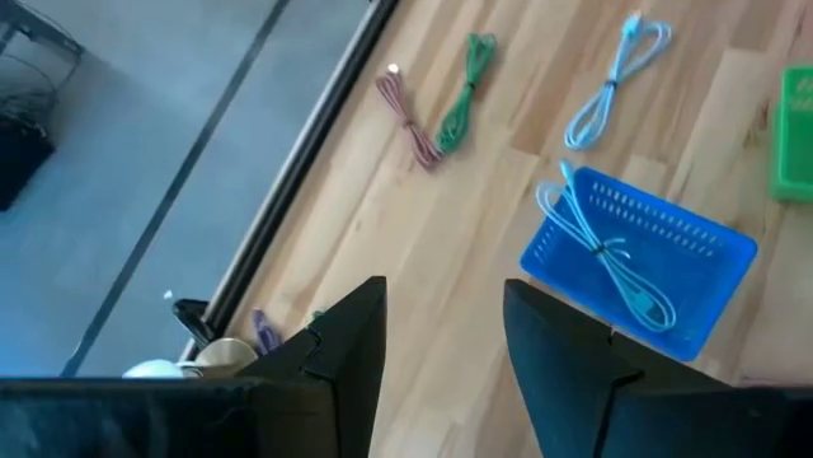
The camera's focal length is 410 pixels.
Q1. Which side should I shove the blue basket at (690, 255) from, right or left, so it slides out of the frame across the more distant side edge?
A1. Right

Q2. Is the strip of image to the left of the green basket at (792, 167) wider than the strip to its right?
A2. Yes

